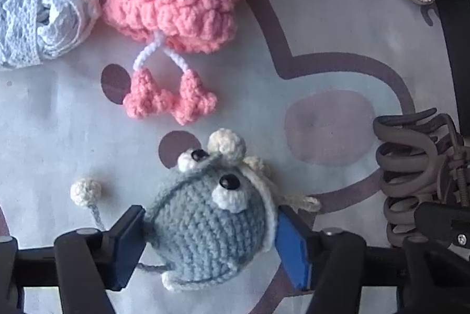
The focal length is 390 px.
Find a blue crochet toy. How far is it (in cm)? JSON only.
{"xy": [210, 222], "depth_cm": 13.3}
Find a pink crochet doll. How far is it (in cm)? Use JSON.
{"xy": [175, 0], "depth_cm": 14.8}
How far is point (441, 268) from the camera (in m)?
0.079
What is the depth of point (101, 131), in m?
0.184
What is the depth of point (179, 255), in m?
0.135
